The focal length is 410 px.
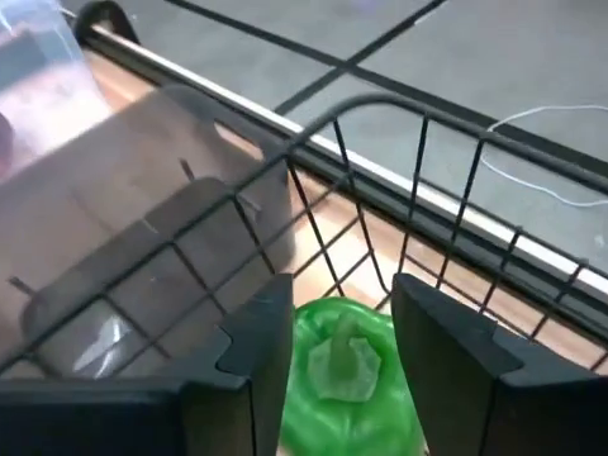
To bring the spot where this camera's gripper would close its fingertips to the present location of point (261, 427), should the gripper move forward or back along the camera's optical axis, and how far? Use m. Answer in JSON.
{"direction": "back", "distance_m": 0.045}

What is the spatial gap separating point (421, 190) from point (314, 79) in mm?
1761

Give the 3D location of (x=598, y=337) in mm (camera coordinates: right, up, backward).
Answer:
(156, -58, -213)

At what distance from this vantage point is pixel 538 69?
170.3cm

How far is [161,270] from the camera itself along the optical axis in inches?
11.67

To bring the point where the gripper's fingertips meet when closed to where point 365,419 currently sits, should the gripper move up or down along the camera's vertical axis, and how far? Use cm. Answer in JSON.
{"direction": "down", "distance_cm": 5.0}

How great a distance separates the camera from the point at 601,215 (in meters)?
1.229

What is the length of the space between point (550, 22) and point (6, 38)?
7.504 feet

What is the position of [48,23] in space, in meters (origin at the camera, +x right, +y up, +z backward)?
(-0.175, 0.140, -0.283)

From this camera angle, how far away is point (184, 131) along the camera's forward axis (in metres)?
0.311

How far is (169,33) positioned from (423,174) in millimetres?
1896

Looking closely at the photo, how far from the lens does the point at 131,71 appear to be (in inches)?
19.15

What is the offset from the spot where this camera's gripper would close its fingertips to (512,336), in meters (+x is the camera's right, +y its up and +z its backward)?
(0.023, -0.001, 0.038)

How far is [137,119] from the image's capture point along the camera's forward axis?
0.950ft

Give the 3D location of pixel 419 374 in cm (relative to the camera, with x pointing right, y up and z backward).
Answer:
(2.5, -3.1, -8.8)

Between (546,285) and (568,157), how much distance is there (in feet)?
4.657

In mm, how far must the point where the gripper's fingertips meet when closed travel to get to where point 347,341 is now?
55

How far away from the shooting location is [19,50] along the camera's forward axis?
28.1 centimetres

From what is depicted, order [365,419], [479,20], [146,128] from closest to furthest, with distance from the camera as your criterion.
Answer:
[365,419]
[146,128]
[479,20]

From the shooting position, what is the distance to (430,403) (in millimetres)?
83

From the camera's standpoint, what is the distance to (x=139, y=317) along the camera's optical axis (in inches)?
10.80

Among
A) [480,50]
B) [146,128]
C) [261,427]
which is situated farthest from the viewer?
[480,50]

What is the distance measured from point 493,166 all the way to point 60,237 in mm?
1418

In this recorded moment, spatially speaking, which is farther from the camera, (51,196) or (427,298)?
(51,196)

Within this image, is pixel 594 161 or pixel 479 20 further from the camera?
pixel 479 20

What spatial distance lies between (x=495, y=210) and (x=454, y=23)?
1229 millimetres

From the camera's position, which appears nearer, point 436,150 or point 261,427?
point 261,427
